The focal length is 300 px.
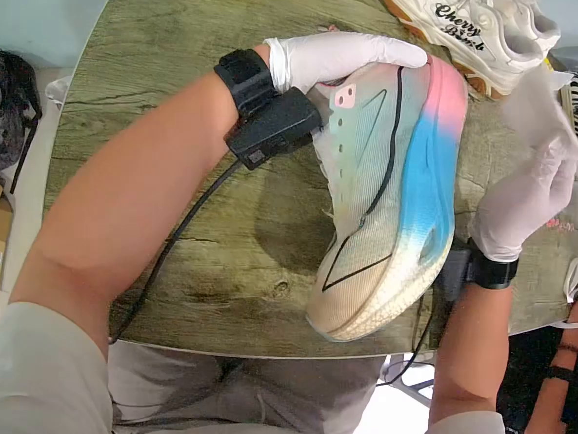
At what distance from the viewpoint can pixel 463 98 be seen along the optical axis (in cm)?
23.5

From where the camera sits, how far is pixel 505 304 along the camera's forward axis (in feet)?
0.846

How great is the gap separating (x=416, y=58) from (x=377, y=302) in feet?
0.651

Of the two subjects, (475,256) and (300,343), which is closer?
(475,256)

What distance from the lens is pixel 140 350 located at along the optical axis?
1.165ft

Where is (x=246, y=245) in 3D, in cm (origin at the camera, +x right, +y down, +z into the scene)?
(-4.0, 2.7, 27.9)

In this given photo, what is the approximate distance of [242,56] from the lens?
0.705ft

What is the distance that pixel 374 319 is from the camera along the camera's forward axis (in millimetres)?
187

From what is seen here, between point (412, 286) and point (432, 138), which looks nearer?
point (412, 286)

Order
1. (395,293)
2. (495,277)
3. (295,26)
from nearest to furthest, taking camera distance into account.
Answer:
(395,293), (495,277), (295,26)

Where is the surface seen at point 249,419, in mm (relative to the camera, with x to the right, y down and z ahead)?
(-67, 298, 369)

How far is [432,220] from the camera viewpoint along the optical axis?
20.0cm

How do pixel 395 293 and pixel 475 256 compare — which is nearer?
pixel 395 293

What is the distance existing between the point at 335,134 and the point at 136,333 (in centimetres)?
25.8

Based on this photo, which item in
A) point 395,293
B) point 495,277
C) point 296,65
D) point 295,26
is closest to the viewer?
point 395,293

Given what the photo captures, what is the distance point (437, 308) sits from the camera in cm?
31.2

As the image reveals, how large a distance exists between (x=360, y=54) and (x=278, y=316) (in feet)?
0.816

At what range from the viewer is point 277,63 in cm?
21.6

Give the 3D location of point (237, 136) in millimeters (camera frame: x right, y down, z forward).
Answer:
(-42, -63, 227)

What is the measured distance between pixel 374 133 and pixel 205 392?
398mm

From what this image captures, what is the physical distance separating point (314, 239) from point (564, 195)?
0.252 meters

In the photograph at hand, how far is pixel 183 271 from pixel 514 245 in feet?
1.049

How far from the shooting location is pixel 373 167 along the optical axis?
0.207 meters
